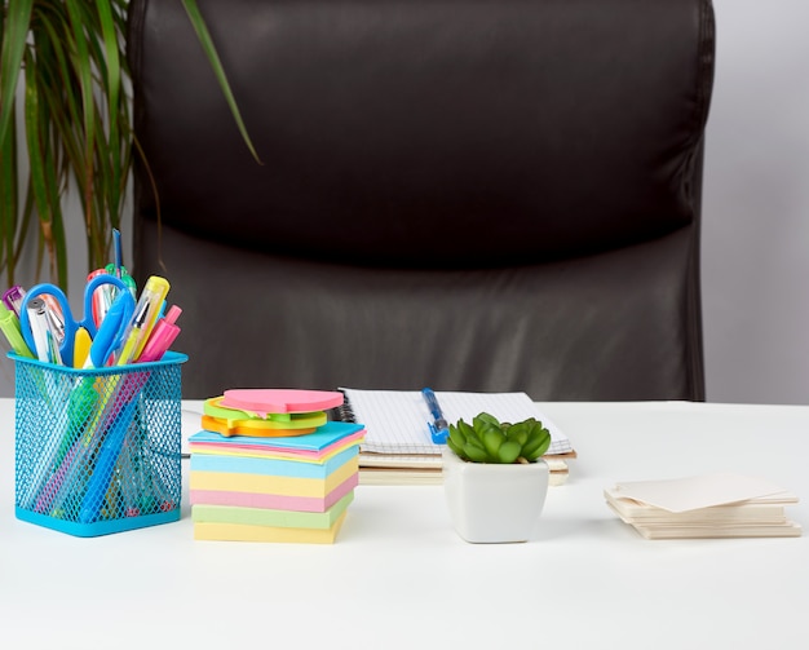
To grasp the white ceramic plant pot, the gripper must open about 2.0 inches.
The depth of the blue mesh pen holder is 31.3 inches.
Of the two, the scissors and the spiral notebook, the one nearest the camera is the scissors.
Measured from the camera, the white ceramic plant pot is 31.7 inches away.
